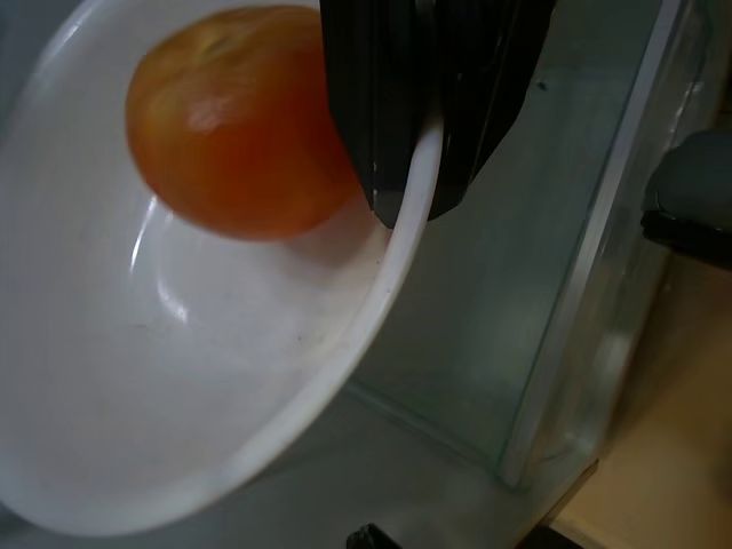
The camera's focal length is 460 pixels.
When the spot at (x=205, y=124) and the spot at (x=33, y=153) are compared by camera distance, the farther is the spot at (x=33, y=153).
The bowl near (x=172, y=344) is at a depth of 5.7 inches.
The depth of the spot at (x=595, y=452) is 22.1 inches.
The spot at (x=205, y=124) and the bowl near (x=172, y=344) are 3.2 inches apart.
